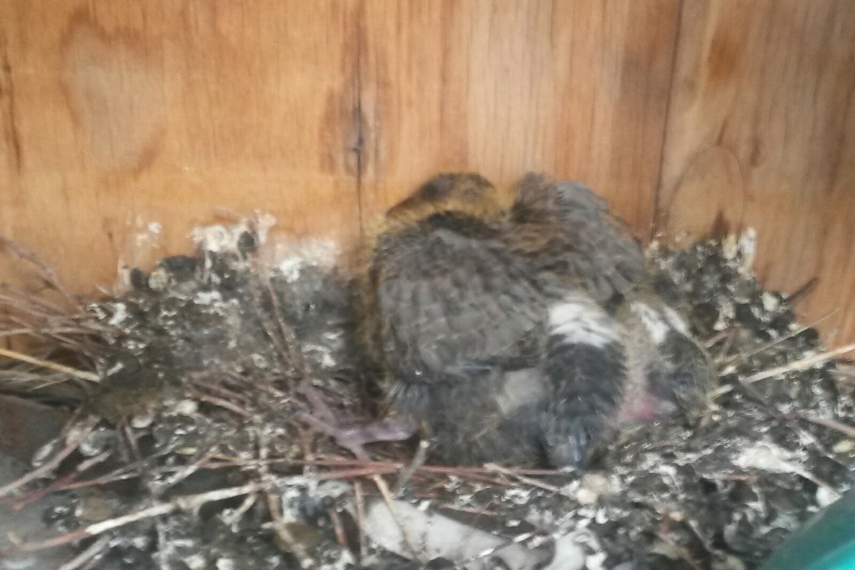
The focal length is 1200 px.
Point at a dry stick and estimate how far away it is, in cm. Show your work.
Location: (143, 515)
Edges: (16, 549), (259, 484)
Span in the image = √((259 - 16)² + (549 - 484)²) = 252 px
True span ≈ 8.8 cm
Depth = focal length × true span / span in the image = 1200 × 8.8 / 252 = 41.9 cm
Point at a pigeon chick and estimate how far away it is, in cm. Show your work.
Location: (512, 320)
Edges: (380, 231), (659, 414)
Span in the image = √((659 - 380)² + (414 - 231)²) = 334 px
True span ≈ 12.3 cm
Depth = focal length × true span / span in the image = 1200 × 12.3 / 334 = 44.2 cm
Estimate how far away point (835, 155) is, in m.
0.536
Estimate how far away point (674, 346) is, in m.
0.469
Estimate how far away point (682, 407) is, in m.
0.467
